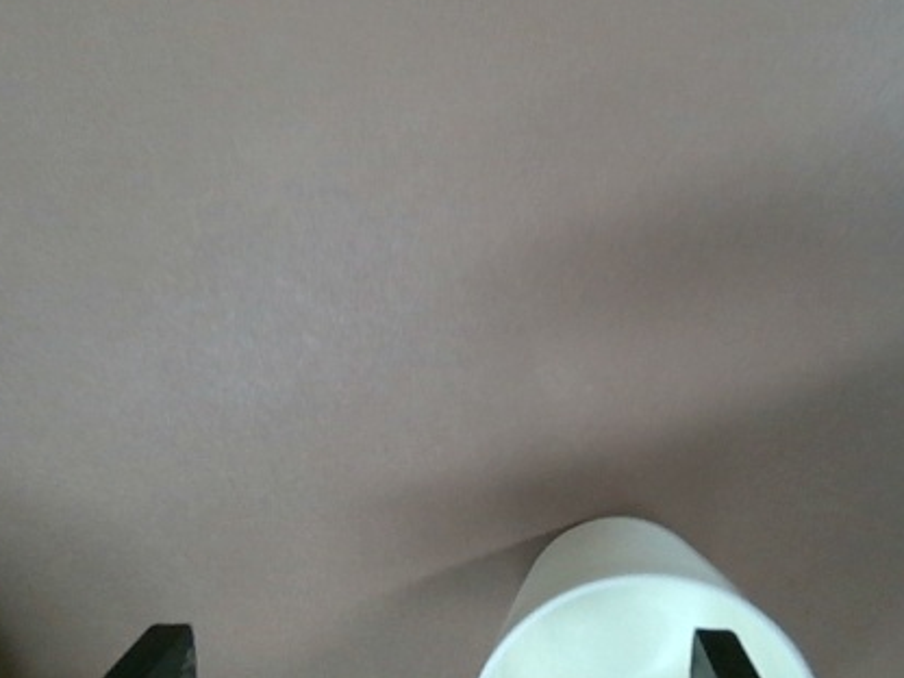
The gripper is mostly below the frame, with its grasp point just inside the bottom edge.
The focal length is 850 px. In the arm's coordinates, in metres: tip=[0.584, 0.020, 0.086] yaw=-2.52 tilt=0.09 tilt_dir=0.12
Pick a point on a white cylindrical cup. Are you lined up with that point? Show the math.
White cylindrical cup: pixel (583, 661)
Going straight down, the gripper lands at: (487, 545)
Error right in the picture ≈ 0.029 m
Error up in the picture ≈ -0.035 m
Picture right, in the arm's axes = (cos(yaw), sin(yaw)) = (cos(-2.52), sin(-2.52)) = (-0.813, -0.582)
Picture up, in the arm's axes = (-sin(yaw), cos(yaw)) = (0.582, -0.813)
Move = error right × picture right + error up × picture up = 0.029 × (-0.813, -0.582) + (-0.035) × (0.582, -0.813) = (-0.044, 0.012) m
Target = tip + move = (0.584, 0.020) + (-0.044, 0.012) = (0.540, 0.032) m
Length of the move = √((-0.044)² + 0.012²) = 0.046 m
Lined up (within 0.02 m)? 0.046 ≥ 0.02, so no
